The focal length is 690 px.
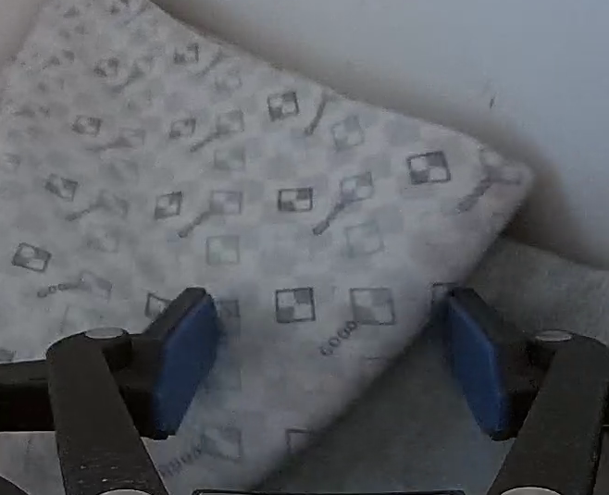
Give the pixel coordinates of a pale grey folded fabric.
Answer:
(575,290)

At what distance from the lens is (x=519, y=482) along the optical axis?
0.208 ft

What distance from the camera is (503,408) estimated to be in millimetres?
96

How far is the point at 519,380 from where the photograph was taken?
97 mm

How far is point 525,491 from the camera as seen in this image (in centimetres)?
6.2

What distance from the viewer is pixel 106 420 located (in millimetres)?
77
